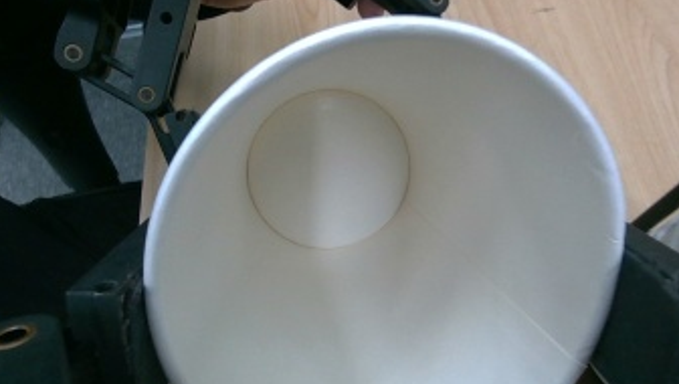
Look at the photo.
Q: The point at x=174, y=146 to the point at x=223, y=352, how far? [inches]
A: Estimated: 3.1 inches.
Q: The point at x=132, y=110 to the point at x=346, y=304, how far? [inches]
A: Estimated: 43.7 inches.
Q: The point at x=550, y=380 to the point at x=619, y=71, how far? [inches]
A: Estimated: 11.5 inches.
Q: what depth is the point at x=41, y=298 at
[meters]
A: 0.253 meters, roughly.
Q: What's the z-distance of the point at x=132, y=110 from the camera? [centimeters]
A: Roughly 106.4 centimeters.
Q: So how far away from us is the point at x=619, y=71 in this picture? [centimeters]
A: The depth is 29.7 centimeters.
